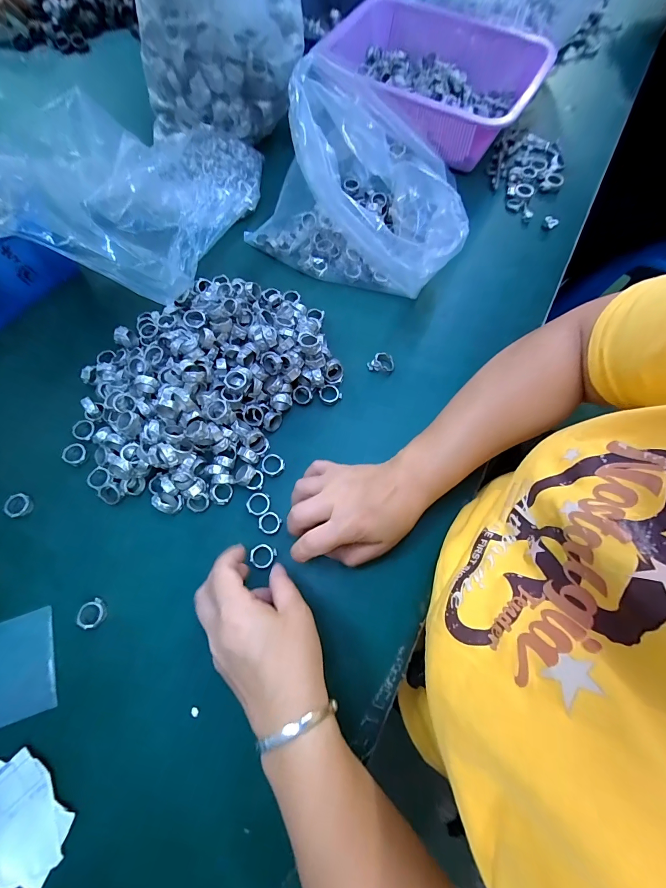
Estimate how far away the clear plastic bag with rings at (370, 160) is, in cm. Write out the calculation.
Edges: (358, 74), (300, 272)
Physical size ≈ 23.3 cm
Size in the image = √((358 − 300)² + (272 − 74)²) = 206 px
Focal length ≈ 340 px
Depth = focal length × physical size ÷ size in the image = 340 × 23.3 ÷ 206 = 38.5 cm
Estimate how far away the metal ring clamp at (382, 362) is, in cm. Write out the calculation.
Edges: (366, 365), (394, 365)
Physical size ≈ 3.2 cm
Size in the image = 394 − 366 = 28 px
Depth = focal length × physical size ÷ size in the image = 340 × 3.2 ÷ 28 = 38.9 cm
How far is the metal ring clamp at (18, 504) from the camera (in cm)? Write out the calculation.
Edges: (3, 506), (33, 506)
Physical size ≈ 2.9 cm
Size in the image = 33 − 3 = 30 px
Depth = focal length × physical size ÷ size in the image = 340 × 2.9 ÷ 30 = 32.9 cm
